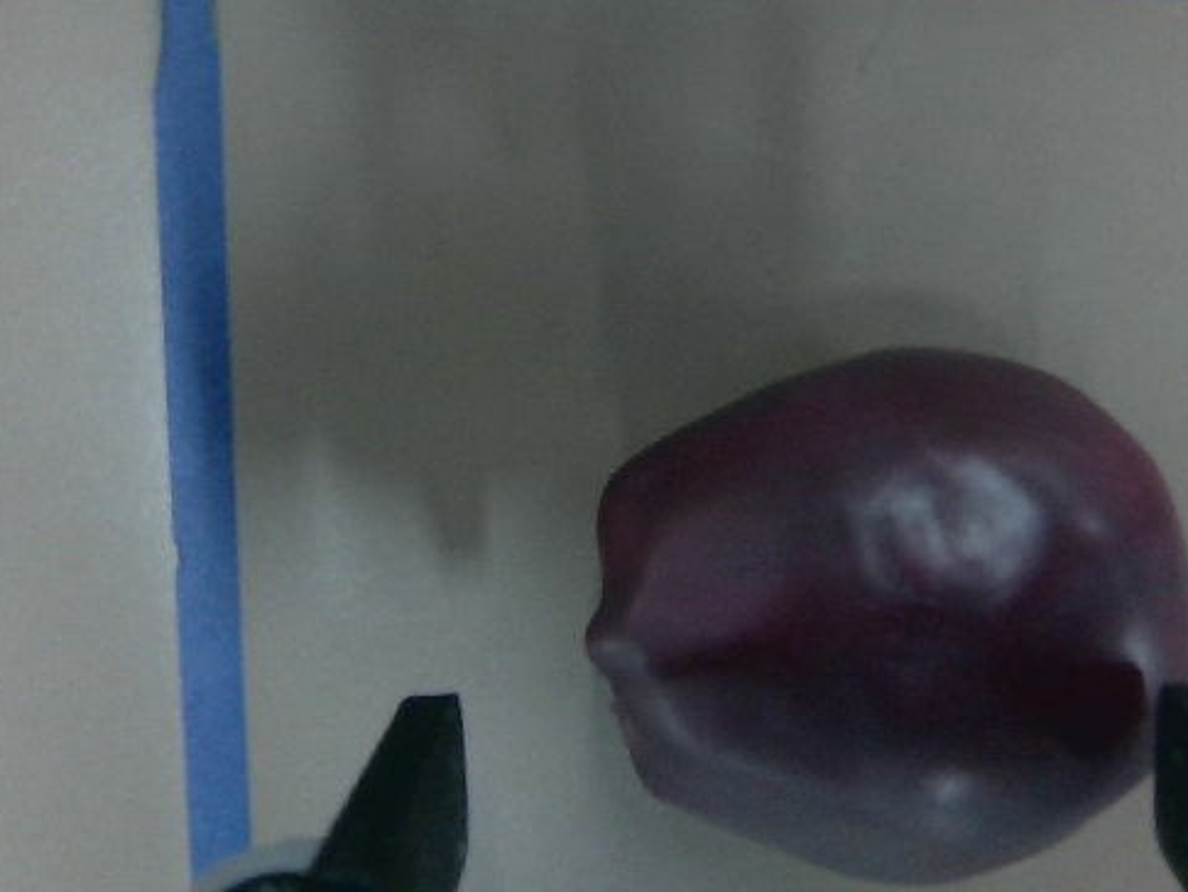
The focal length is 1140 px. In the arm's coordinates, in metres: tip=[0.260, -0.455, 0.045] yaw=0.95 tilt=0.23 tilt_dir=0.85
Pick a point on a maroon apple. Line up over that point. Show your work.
Maroon apple: at (895, 616)
Spot straight below the gripper: (802, 715)
Gap right in the image: about 0.011 m
Gap up in the image: about 0.015 m
Image right, in the arm's axes = (cos(yaw), sin(yaw)) = (cos(0.95), sin(0.95)) = (0.582, 0.813)
Image up, in the arm's axes = (-sin(yaw), cos(yaw)) = (-0.813, 0.582)
Move = gap right * image right + gap up * image up = 0.011 * (0.582, 0.813) + 0.015 * (-0.813, 0.582) = (-0.006, 0.018) m
Goal = tip + move = (0.260, -0.455) + (-0.006, 0.018) = (0.254, -0.437) m
Distance to move = sqrt((-0.006)^2 + 0.018^2) = 0.019 m
Lined up to begin with (within 0.02 m)? 0.019 < 0.02, so yes
